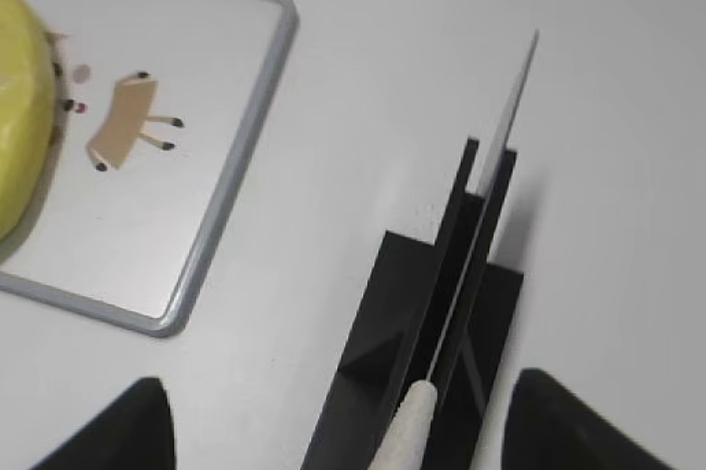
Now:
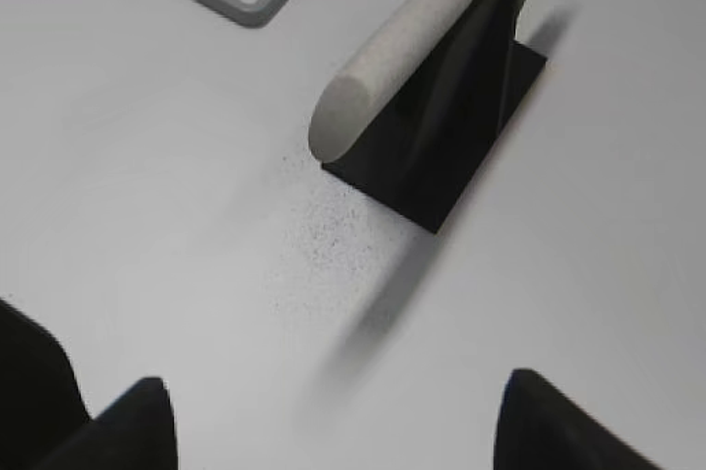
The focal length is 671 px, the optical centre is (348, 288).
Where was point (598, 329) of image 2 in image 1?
out of view
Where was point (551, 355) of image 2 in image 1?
out of view
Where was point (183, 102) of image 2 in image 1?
hidden
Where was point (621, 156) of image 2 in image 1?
[639, 393]
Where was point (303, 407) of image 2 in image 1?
out of view
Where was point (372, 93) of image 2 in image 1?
out of view
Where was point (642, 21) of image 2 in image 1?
[630, 178]
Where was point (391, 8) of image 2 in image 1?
[323, 253]
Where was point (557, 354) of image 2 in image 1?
out of view
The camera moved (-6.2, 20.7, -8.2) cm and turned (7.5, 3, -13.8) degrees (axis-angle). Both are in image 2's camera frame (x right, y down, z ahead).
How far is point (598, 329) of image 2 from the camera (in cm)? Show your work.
Same point in image 1: out of view, so can't triangulate
Depth: about 36.2 cm
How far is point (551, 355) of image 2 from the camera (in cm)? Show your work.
Same point in image 1: out of view, so can't triangulate
Depth: about 35.4 cm
